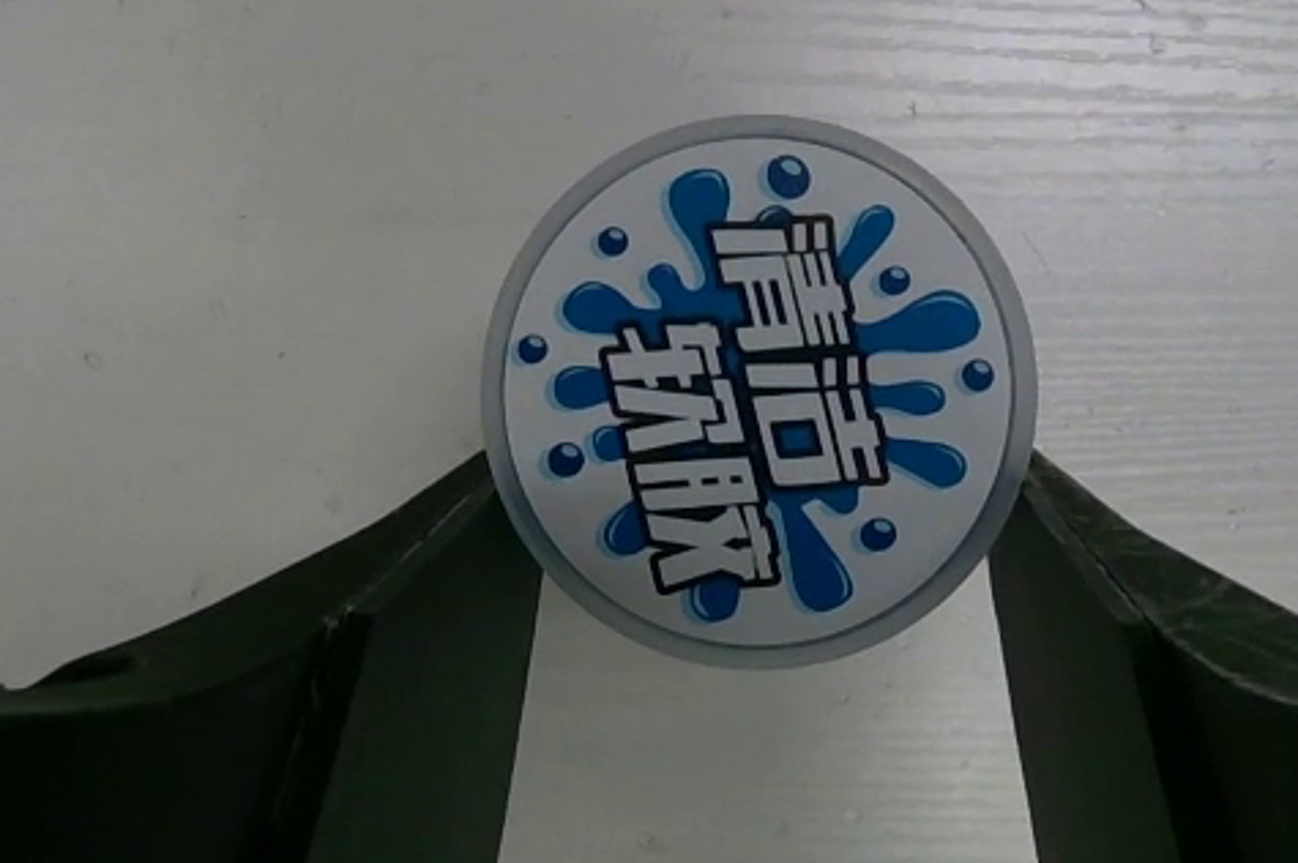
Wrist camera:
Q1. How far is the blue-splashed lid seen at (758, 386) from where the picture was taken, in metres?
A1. Around 0.123 metres.

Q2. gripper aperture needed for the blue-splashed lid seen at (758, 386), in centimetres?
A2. Around 6.3 centimetres.

